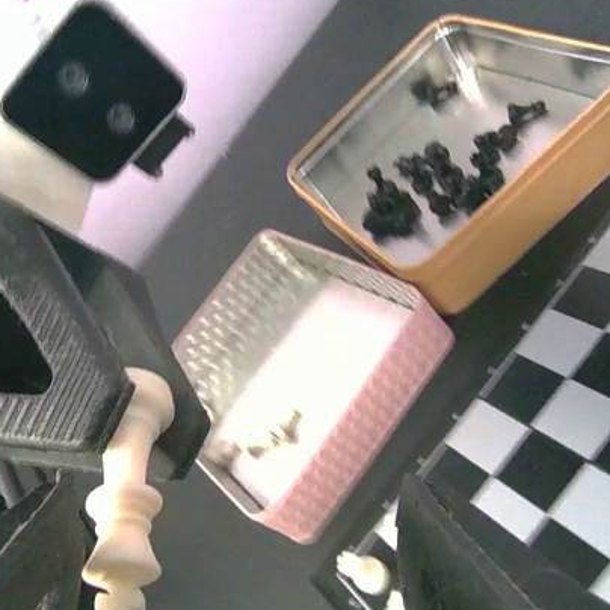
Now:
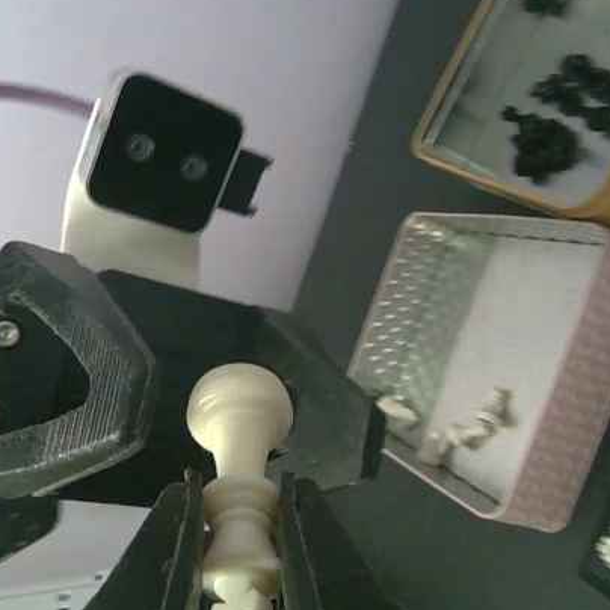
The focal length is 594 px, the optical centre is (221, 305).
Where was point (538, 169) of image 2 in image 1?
[381, 229]
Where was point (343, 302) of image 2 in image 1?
[175, 293]
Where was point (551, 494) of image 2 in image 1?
[309, 507]
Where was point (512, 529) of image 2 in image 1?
[269, 532]
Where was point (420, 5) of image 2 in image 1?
[328, 50]
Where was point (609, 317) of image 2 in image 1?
[401, 369]
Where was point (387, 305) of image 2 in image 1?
[218, 306]
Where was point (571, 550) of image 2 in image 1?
[310, 559]
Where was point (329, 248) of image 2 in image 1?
[178, 239]
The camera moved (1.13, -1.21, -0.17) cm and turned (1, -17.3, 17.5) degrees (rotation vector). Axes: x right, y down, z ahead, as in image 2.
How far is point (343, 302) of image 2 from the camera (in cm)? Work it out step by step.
Same point in image 1: (175, 293)
Lens distortion: small
With the camera's turn undone = (175, 293) rotated by (-1, 17.3, -17.5) degrees = (354, 290)
Parallax in y = 290 − 302 = -12 px
Pixels from centre = 290 − 305 = -15 px
Depth = (focal length × move down − pixels from centre × move ahead) / parallax = (594 × (-1.21) − (-15) × (-0.17)) / (-12) = (-718.74 − 2.55) / (-12) = -721.29 / (-12) = 60.1 cm
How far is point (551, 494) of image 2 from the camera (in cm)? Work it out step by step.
Same point in image 1: (309, 507)
Lens distortion: small
With the camera's turn undone = (309, 507) rotated by (-1, 17.3, -17.5) degrees = (574, 473)
Parallax in x = 574 − 551 = 23 px
Pixels from centre = 574 − 221 = 353 px
Depth = (focal length × move right − pixels from centre × move ahead) / parallax = (594 × 1.13 − 353 × (-0.17)) / 23 = (671.22 − (-60.01)) / 23 = 731.23 / 23 = 31.8 cm
